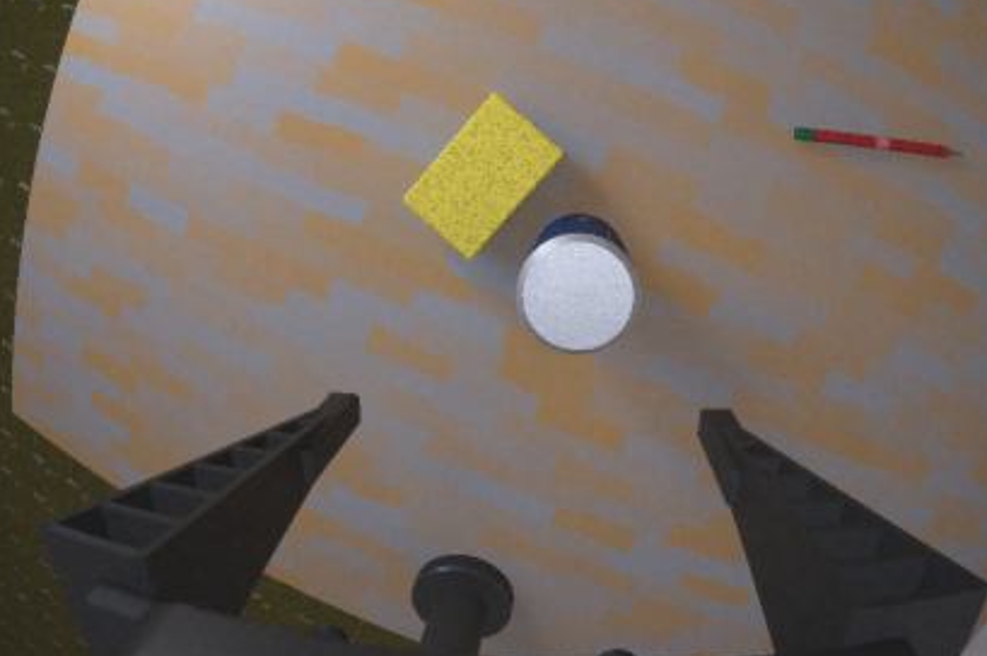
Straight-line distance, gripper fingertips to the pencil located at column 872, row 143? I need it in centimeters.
About 37.2 centimeters.
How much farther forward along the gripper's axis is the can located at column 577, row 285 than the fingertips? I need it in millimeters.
166 millimeters forward.
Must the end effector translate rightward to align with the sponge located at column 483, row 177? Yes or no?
no
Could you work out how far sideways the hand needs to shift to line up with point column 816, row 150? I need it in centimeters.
It comes to 19.0 centimeters right.
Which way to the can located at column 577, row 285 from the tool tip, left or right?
Right, that's it.
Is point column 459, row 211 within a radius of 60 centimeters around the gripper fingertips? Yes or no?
yes
